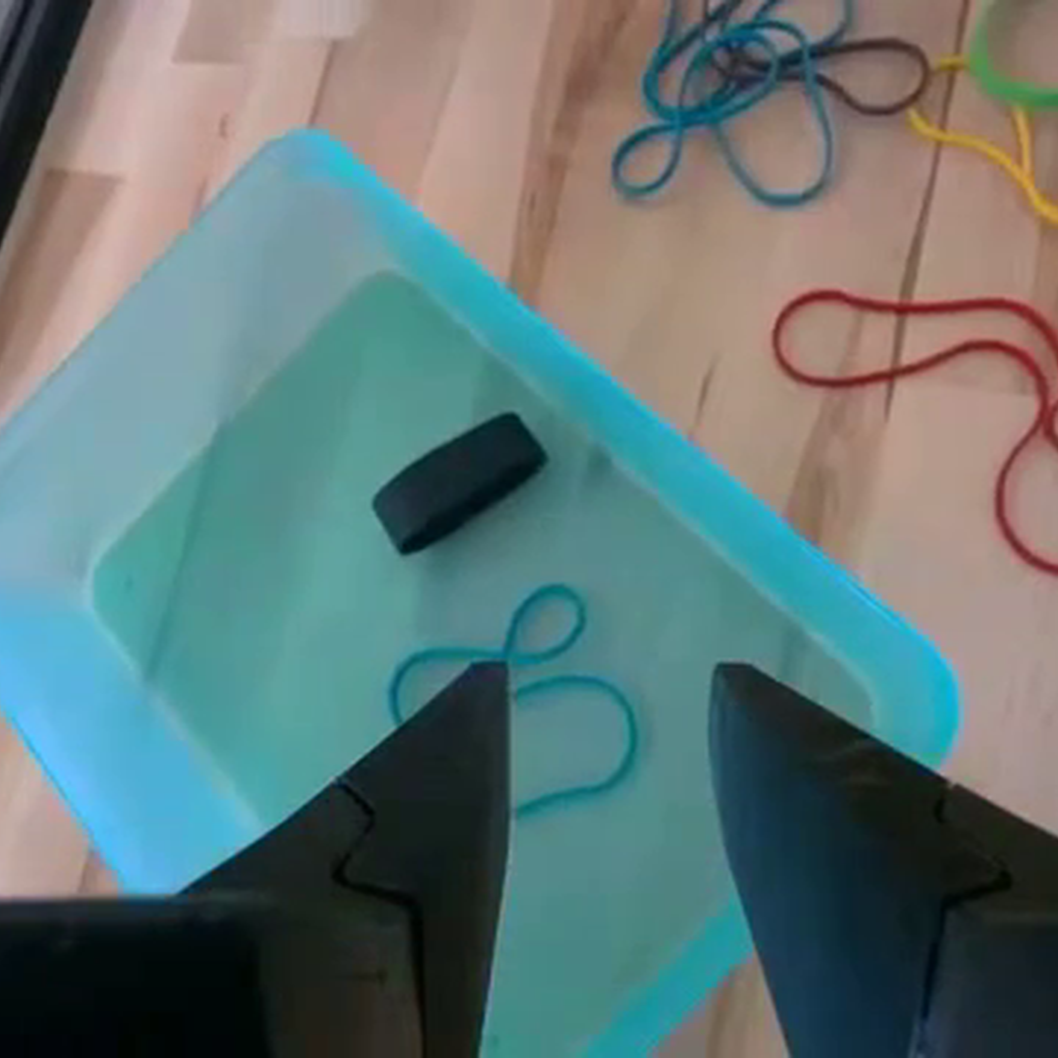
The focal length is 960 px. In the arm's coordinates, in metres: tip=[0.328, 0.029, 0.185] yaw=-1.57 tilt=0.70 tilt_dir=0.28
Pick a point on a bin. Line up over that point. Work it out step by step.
Bin: pixel (51, 486)
Where the gripper would land: (705, 793)
Error right in the image ≈ -0.208 m
Error up in the image ≈ 0.101 m
Image right, in the arm's axes = (cos(yaw), sin(yaw)) = (cos(-1.57), sin(-1.57)) = (0.001, -1.000)
Image up, in the arm's axes = (-sin(yaw), cos(yaw)) = (1.000, 0.001)
Move = error right × image right + error up × image up = -0.208 × (0.001, -1.000) + 0.101 × (1.000, 0.001) = (0.101, 0.208) m
New position = tip + move = (0.328, 0.029) + (0.101, 0.208) = (0.429, 0.237) m
Distance to move = √(0.101² + 0.208²) = 0.231 m
Lined up before the move (within 0.02 m)? 0.231 ≥ 0.02, so no
